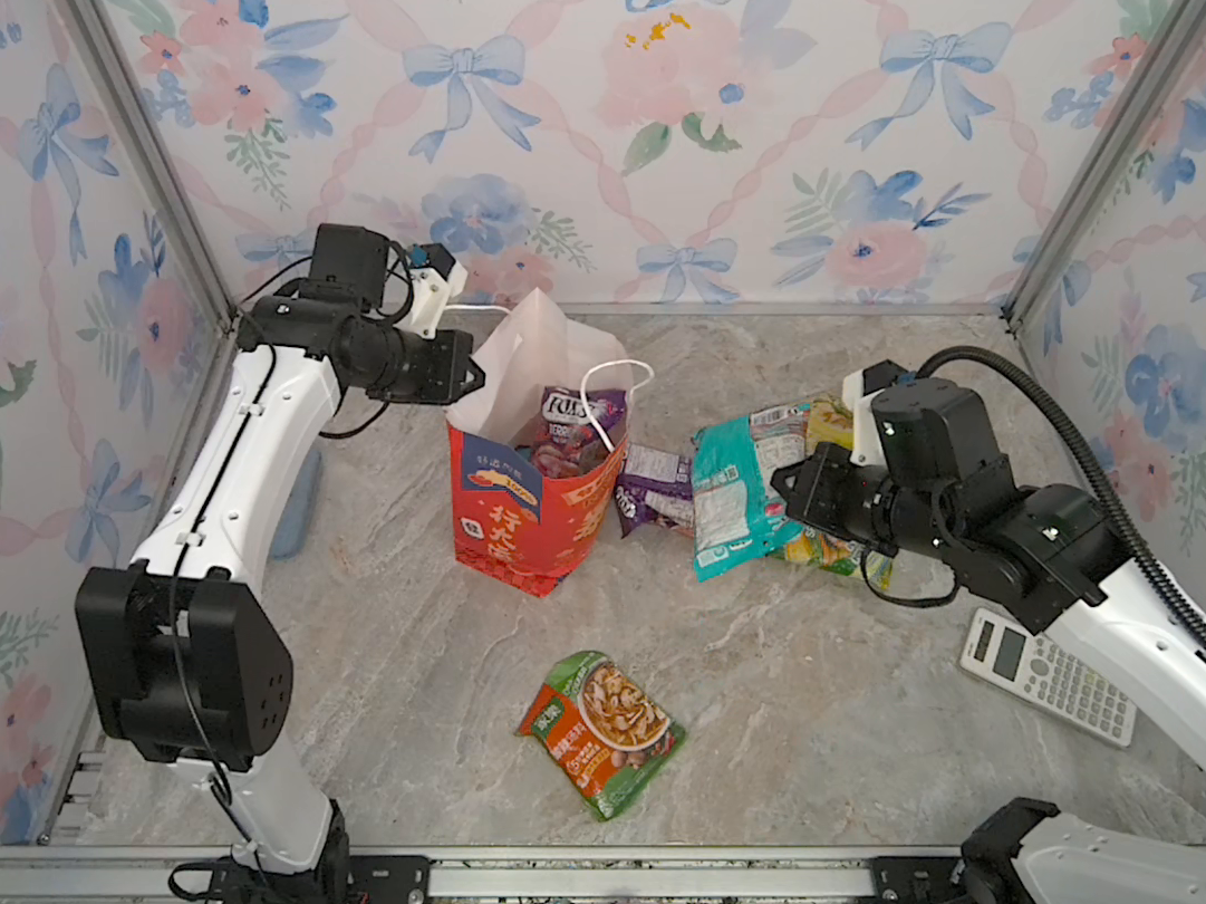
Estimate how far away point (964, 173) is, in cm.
109.3
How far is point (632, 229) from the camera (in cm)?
117.0
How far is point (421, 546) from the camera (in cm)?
98.8
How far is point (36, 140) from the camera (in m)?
0.851
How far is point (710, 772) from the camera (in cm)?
82.8
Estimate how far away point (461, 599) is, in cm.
94.5
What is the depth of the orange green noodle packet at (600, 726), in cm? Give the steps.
Real size ≈ 11.6 cm
Endpoints: (560, 767), (640, 686)
Apparent size = √((640 - 560)² + (767 - 686)²) = 114 px
Focal length ≈ 830 px
Distance = focal length · real size / apparent size = 830 · 11.6 / 114 = 84.5 cm
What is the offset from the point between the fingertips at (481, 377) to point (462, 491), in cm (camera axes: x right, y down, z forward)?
-1.8, 11.4, -0.7
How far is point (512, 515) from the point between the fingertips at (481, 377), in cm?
14.2
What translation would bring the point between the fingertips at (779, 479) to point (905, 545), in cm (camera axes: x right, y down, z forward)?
5.3, 3.2, -15.3
